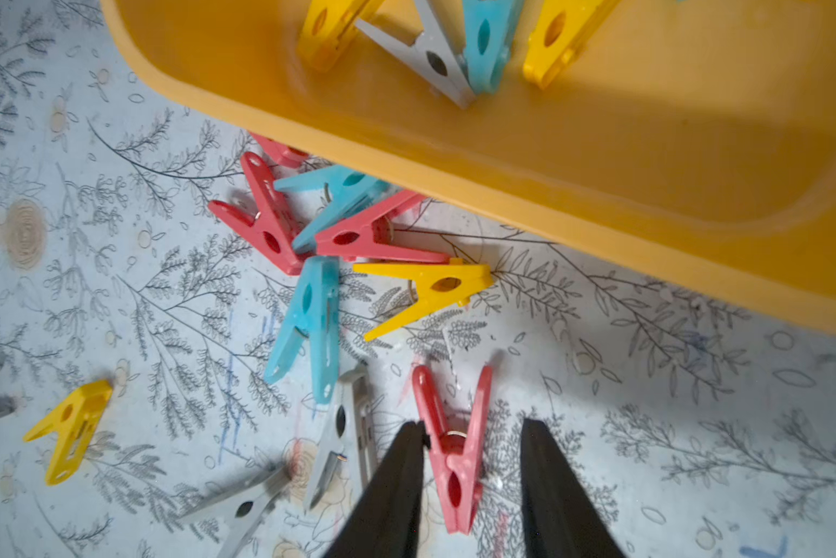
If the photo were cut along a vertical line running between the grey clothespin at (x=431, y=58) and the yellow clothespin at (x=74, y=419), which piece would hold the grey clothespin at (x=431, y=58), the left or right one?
Right.
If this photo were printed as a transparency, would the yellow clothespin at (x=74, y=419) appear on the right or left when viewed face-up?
Left.
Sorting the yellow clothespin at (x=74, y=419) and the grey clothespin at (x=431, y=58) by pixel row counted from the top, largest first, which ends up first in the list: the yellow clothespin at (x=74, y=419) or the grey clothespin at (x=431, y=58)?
The yellow clothespin.
